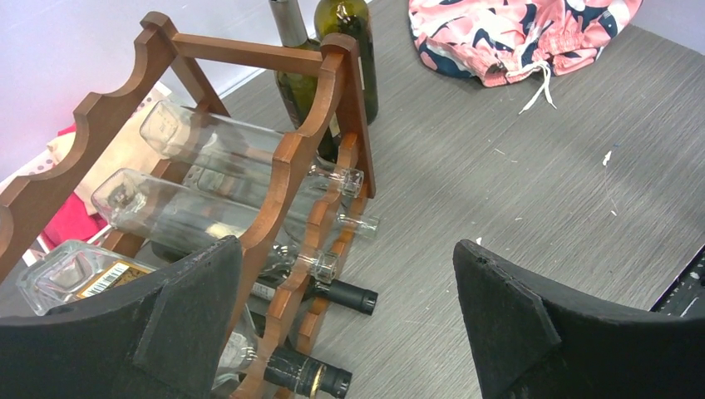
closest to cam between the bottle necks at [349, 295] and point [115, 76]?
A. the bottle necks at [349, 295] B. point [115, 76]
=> A
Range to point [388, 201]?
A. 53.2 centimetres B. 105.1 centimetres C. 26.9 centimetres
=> A
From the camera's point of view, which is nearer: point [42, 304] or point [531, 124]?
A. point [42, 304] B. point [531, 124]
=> A
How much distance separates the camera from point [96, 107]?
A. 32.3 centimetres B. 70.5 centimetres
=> A
